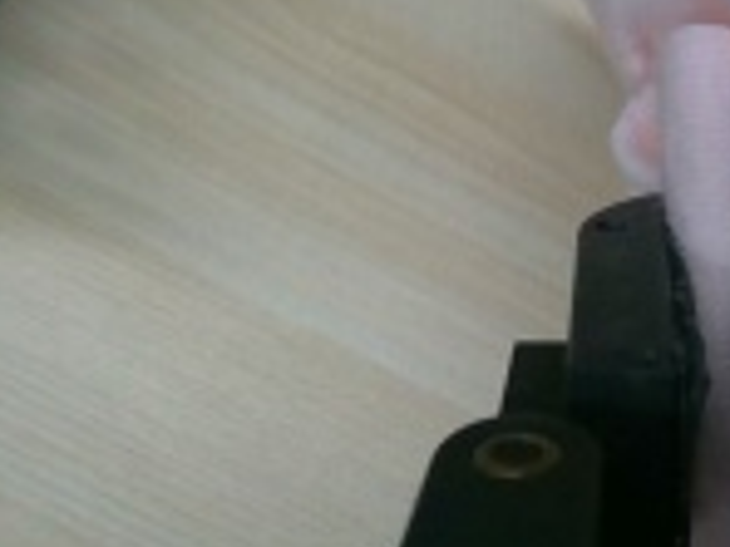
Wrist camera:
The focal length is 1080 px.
> What's farther from the viewpoint: the pink sock near (697, 51) or the surface at (604, 155)? Format: JSON
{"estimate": "surface at (604, 155)"}
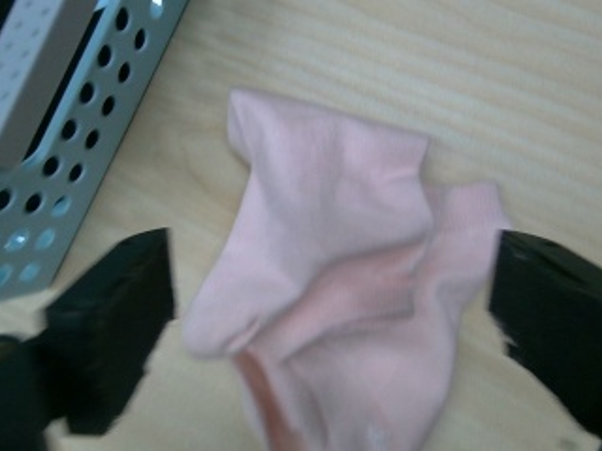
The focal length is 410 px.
> What's farther from the viewpoint: the surface at (78, 170) or the surface at (21, 399)? Format: JSON
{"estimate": "surface at (78, 170)"}
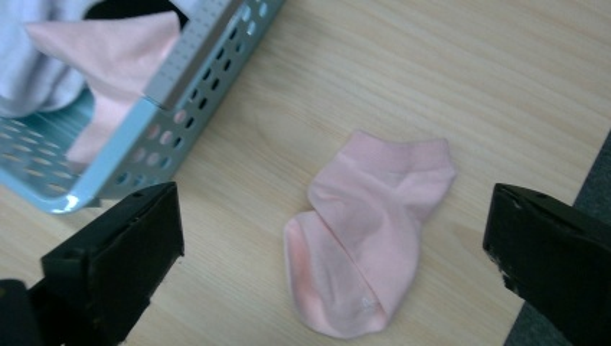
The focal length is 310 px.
> What's farther from the viewpoint: the blue basket near (179, 71) or the pink sock near (368, 231)? Format: JSON
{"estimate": "pink sock"}
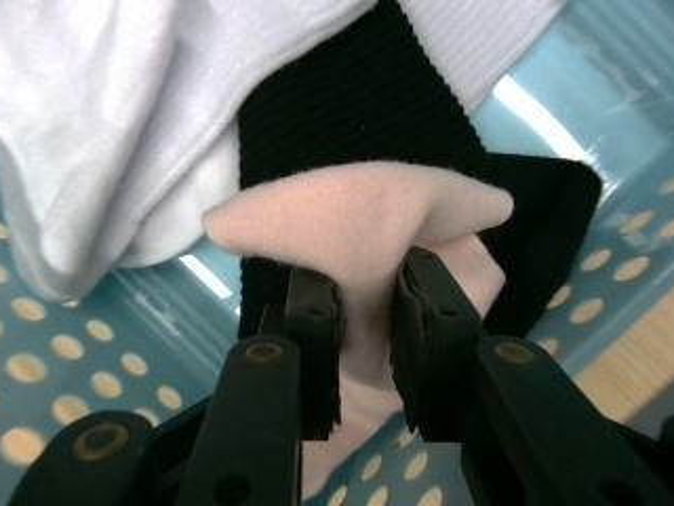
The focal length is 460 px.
> What's farther from the viewpoint: the surface at (34, 148) or the pink sock near (361, 226)? Format: JSON
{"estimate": "surface at (34, 148)"}
